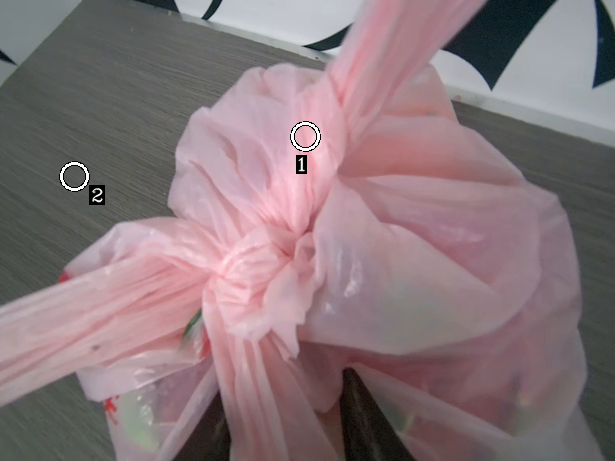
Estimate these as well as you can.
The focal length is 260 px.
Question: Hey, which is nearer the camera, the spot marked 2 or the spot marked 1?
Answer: spot marked 1

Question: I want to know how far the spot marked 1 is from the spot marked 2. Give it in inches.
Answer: 10.8

